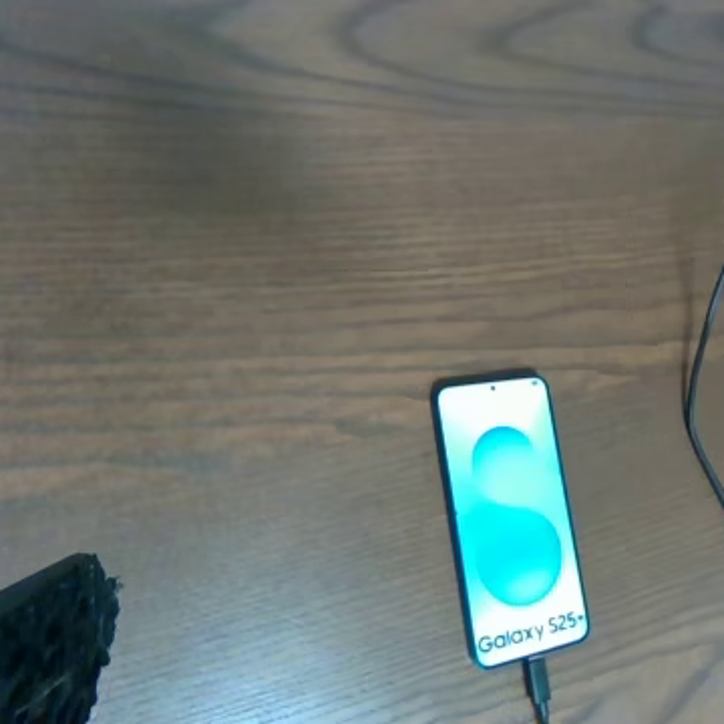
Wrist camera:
Q1. Turning the camera which way, left or right, would succeed in moving the phone toward the centre of the frame?
A1. right

Q2. In a left-to-right mirrored copy of this picture, which half holds the phone: right or left?
A2. left

